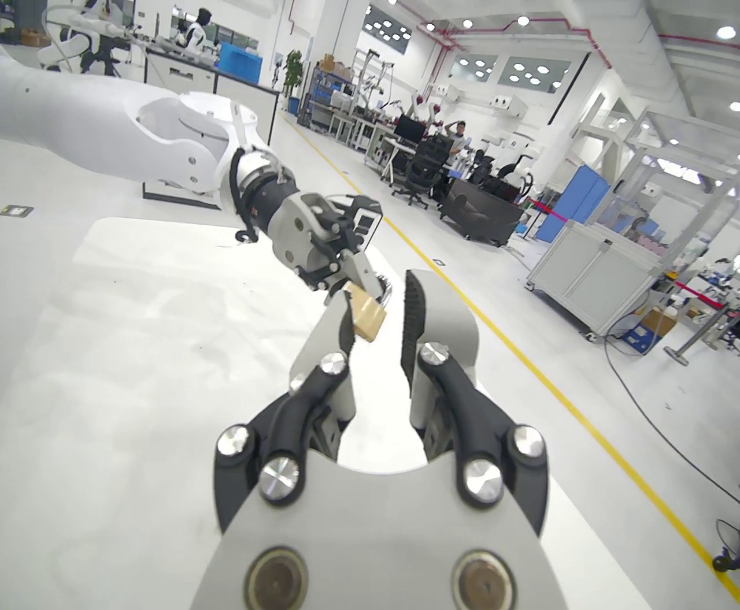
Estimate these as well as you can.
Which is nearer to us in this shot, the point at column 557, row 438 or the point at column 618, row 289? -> The point at column 557, row 438.
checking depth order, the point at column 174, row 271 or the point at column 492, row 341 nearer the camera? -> The point at column 174, row 271.
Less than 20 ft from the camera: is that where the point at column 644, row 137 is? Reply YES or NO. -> YES.
